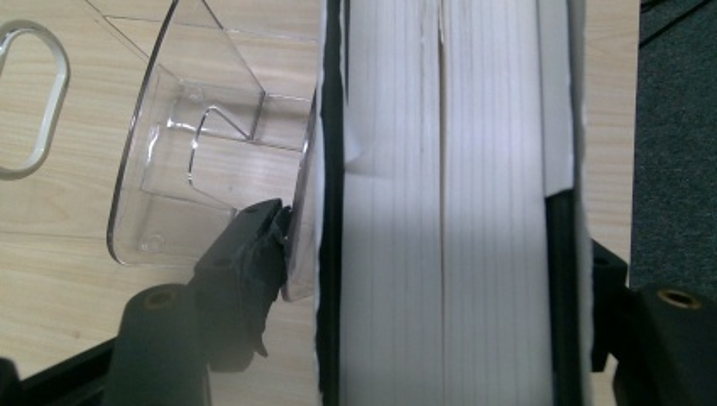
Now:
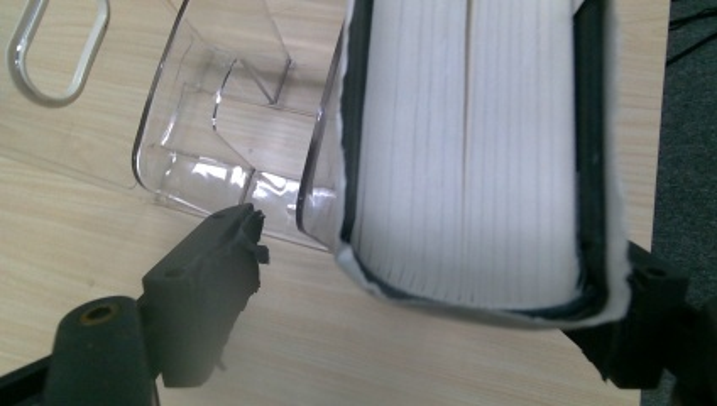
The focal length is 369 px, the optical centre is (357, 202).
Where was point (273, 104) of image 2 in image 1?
[249, 139]
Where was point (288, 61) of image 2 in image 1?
[262, 93]
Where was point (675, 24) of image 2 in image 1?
[645, 6]
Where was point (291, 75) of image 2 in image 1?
[267, 107]
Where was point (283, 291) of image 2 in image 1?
[274, 331]
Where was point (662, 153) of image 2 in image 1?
[637, 135]
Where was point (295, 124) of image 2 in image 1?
[274, 158]
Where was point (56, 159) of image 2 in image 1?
[27, 208]
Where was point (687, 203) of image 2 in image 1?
[662, 184]
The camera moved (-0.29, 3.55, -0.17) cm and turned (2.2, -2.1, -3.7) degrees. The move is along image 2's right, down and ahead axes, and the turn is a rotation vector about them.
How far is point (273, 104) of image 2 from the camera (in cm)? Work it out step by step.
Same point in image 1: (249, 139)
Lens distortion: small
Corrected for the turn = (249, 139) rotated by (-2.2, 2.1, 3.7) degrees = (268, 148)
Shift in y = 148 - 104 = 44 px
Pixels from centre = 148 - 202 = -54 px
Depth = (focal length * move down - pixels from centre * move ahead) / shift = (369 * 3.55 - (-54) * (-0.17)) / 44 = (1309.95 - 9.18) / 44 = 1300.77 / 44 = 29.6 cm
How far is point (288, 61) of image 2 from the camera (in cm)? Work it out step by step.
Same point in image 1: (262, 93)
Lens distortion: small
Corrected for the turn = (262, 93) rotated by (-2.2, 2.1, 3.7) degrees = (284, 104)
Shift in y = 104 - 61 = 43 px
Pixels from centre = 104 - 202 = -98 px
Depth = (focal length * move down - pixels from centre * move ahead) / shift = (369 * 3.55 - (-98) * (-0.17)) / 43 = (1309.95 - 16.66) / 43 = 1293.29 / 43 = 30.1 cm
